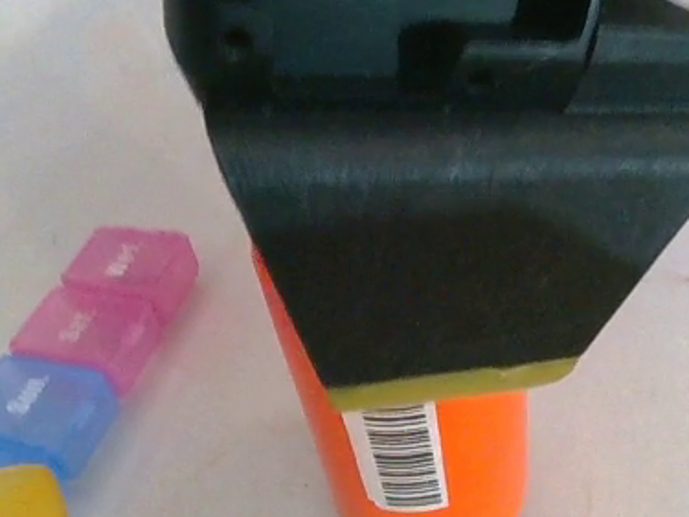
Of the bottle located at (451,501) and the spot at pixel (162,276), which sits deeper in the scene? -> spot at pixel (162,276)
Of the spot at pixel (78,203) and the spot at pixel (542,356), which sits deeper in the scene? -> spot at pixel (78,203)
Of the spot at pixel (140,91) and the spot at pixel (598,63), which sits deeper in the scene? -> spot at pixel (140,91)
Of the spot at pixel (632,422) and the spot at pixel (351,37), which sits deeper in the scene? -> spot at pixel (632,422)
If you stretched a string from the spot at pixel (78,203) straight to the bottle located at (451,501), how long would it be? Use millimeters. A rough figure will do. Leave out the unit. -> 227
